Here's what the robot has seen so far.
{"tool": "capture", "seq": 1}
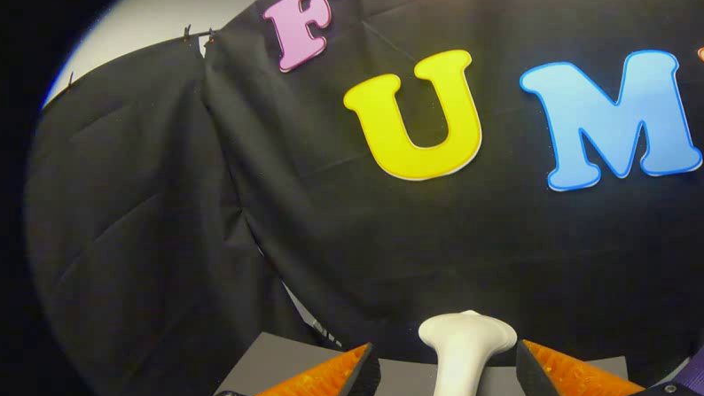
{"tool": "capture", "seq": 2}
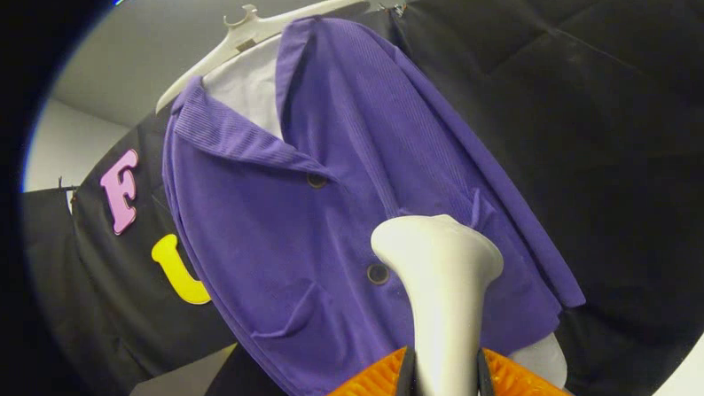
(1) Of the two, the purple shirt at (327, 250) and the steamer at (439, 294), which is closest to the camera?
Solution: the steamer
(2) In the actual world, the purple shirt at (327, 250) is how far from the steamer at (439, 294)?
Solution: around 188 millimetres
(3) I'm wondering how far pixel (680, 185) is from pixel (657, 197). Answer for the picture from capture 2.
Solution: around 69 millimetres
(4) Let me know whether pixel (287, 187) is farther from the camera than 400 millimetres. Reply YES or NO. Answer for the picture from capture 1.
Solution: YES
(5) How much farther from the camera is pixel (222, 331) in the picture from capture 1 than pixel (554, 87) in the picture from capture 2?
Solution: 269 millimetres
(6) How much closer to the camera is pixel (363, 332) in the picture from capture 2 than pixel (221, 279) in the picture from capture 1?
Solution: 546 millimetres
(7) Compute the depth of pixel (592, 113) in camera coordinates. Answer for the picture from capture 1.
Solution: around 397 millimetres
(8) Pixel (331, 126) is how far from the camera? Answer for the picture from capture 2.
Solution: around 320 millimetres
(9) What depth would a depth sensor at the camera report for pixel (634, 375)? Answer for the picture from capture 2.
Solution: around 409 millimetres
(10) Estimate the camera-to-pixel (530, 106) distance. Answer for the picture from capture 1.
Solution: around 478 millimetres
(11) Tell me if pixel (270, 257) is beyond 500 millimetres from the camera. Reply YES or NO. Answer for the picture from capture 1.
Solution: YES
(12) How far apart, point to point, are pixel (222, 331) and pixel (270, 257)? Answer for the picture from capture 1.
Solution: around 340 millimetres
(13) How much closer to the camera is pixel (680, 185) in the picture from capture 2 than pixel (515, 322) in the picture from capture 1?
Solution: 341 millimetres
